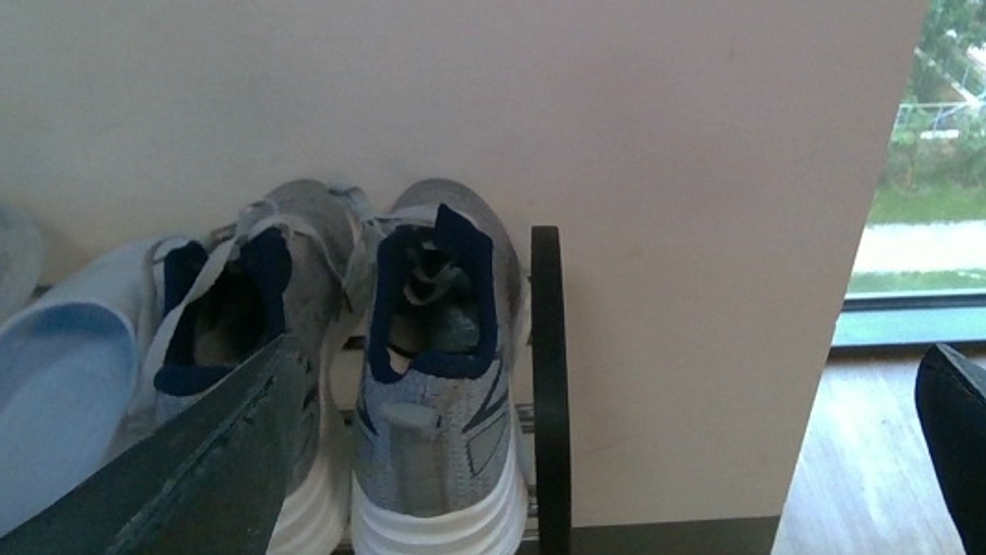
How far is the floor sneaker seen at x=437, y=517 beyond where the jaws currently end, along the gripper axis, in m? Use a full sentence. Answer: Along where the gripper points, the separation between its tips and the floor sneaker seen at x=437, y=517 is 0.15 m.
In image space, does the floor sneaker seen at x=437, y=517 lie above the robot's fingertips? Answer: No.
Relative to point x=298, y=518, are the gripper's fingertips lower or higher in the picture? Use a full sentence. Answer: The gripper's fingertips are higher in the picture.
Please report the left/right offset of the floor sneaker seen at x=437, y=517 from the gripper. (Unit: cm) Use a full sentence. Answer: Measured left/right from the fingertips, the floor sneaker seen at x=437, y=517 sits 6 cm to the left.
